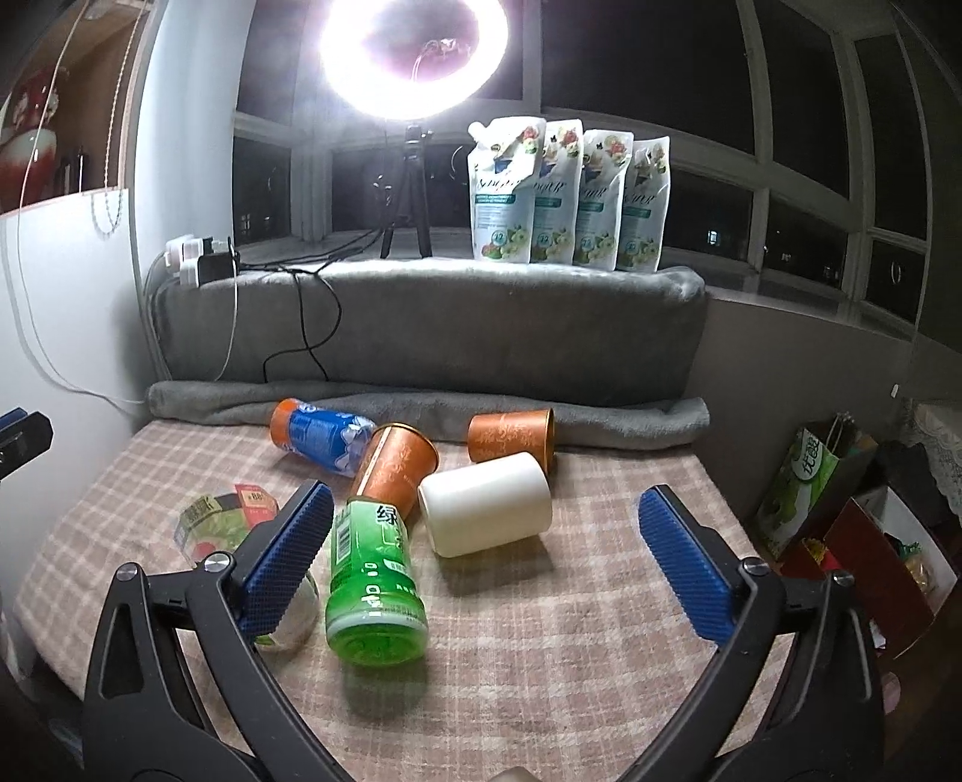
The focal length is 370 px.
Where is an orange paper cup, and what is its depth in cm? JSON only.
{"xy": [496, 435], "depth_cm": 37.1}
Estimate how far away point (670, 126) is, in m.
0.91
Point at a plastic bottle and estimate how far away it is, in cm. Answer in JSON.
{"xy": [332, 438], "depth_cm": 34.5}
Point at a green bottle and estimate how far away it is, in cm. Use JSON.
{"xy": [376, 622], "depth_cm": 16.6}
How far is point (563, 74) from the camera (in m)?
0.87
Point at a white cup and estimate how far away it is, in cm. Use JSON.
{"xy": [492, 503], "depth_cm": 26.9}
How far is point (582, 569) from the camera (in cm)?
27.4
